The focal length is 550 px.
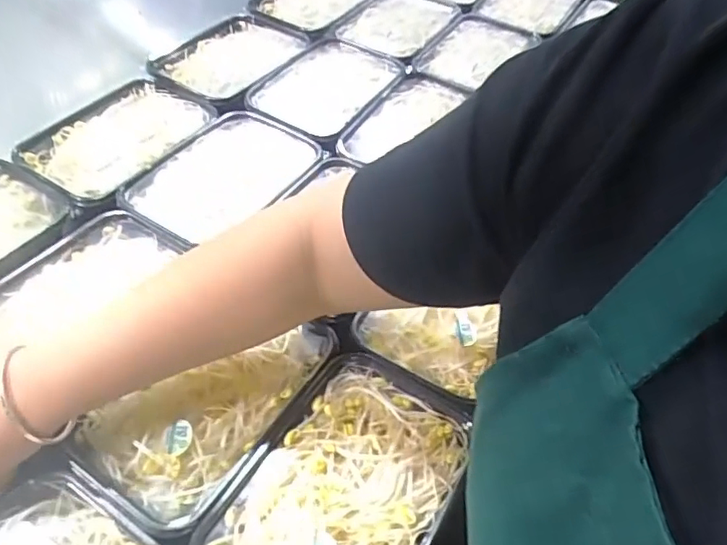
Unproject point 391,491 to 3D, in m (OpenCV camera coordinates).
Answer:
(0.018, 0.142, 0.358)

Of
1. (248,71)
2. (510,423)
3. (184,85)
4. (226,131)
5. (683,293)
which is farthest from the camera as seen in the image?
(248,71)

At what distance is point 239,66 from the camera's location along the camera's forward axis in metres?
0.722

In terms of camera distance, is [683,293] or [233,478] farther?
[233,478]

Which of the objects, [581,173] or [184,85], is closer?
[581,173]

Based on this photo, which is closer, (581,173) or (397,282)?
(581,173)

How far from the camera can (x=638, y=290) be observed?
0.191 metres

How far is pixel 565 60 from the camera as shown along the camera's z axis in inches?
8.41

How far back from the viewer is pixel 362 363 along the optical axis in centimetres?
41.1

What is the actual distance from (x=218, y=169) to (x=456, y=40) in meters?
0.380

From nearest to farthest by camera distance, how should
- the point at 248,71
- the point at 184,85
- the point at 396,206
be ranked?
the point at 396,206
the point at 184,85
the point at 248,71

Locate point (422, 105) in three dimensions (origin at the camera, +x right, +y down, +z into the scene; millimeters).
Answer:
(67, -190, 627)

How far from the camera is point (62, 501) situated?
1.131 feet

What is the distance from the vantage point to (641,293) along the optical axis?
7.46 inches

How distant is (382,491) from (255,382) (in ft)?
0.395

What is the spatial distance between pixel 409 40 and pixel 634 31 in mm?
560

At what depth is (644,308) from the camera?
0.615 feet

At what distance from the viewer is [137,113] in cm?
60.5

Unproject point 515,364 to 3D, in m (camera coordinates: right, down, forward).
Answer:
(0.064, 0.039, 0.232)

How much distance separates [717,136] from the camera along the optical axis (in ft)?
0.584

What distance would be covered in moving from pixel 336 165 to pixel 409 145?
0.813 feet

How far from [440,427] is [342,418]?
0.229ft

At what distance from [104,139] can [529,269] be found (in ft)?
1.651
